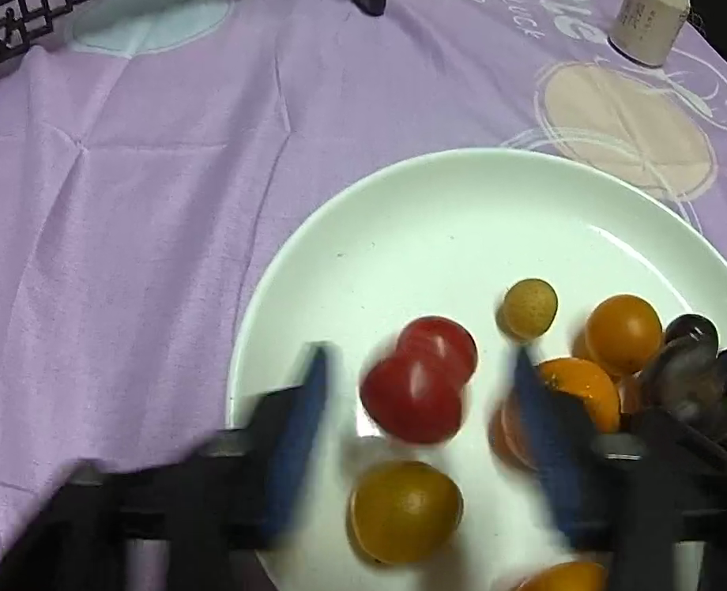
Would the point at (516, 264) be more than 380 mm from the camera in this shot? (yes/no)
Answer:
no
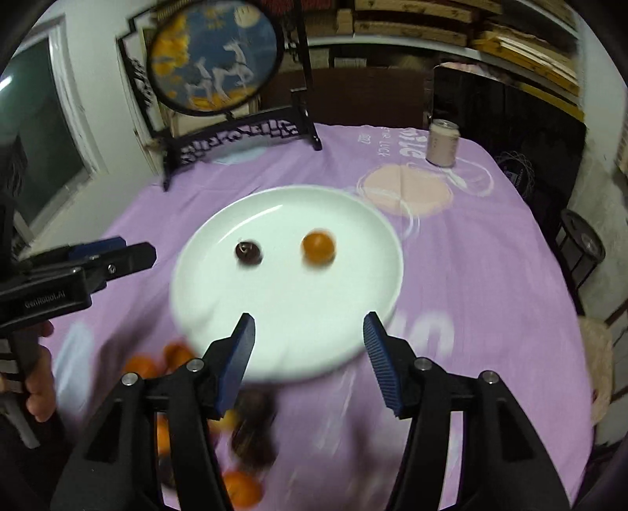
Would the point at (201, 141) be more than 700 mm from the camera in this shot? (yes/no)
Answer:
no
